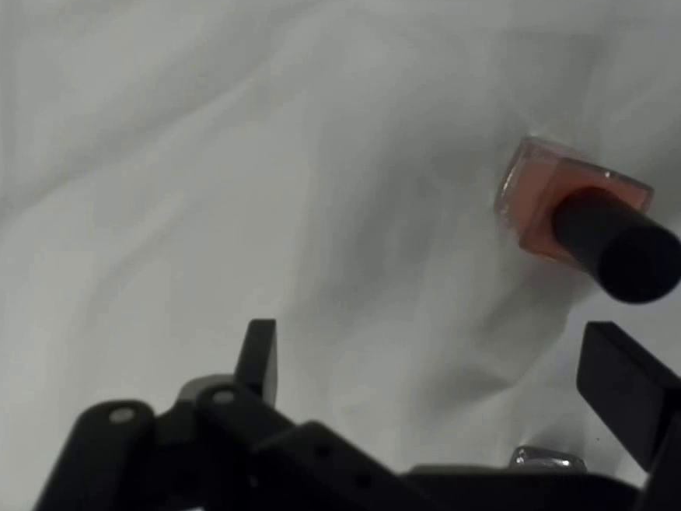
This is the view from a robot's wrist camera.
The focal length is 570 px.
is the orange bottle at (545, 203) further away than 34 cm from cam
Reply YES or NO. NO.
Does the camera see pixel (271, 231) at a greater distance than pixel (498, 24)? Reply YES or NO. YES.
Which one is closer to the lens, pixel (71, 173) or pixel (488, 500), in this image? Pixel (488, 500).
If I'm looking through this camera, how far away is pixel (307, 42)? Approximately 18.6 cm.
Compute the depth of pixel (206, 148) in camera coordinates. Approximately 20.0 cm.
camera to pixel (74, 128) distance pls Approximately 20.2 cm.
